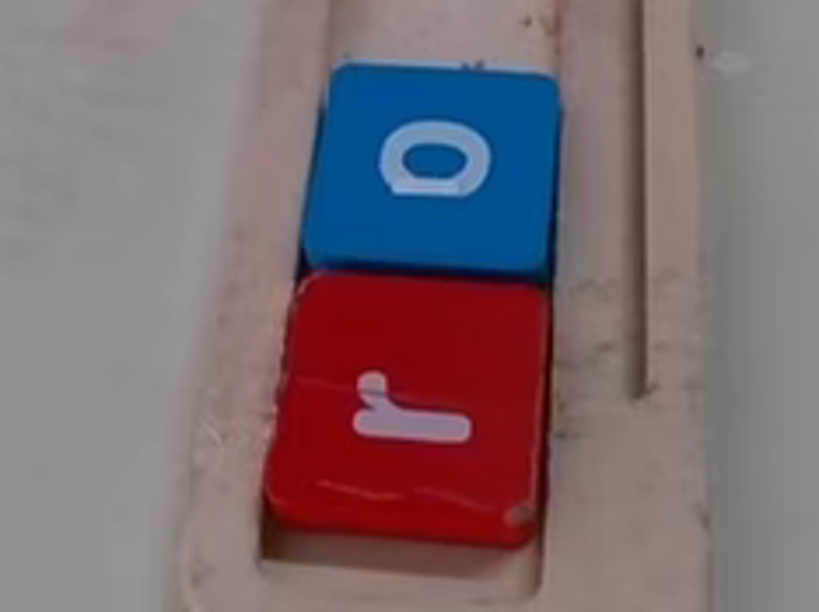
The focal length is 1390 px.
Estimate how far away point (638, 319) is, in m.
0.169
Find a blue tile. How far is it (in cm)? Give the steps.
Pixel: (435, 159)
Edge pixels: (317, 163), (555, 178)
Size in pixels = sqrt((555 - 317)**2 + (178 - 163)**2) = 238 px
Real size ~ 3.0 cm
Distance = focal length * real size / size in pixels = 1390 * 3.0 / 238 = 17.5 cm
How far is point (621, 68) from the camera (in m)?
0.189
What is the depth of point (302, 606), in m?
0.155
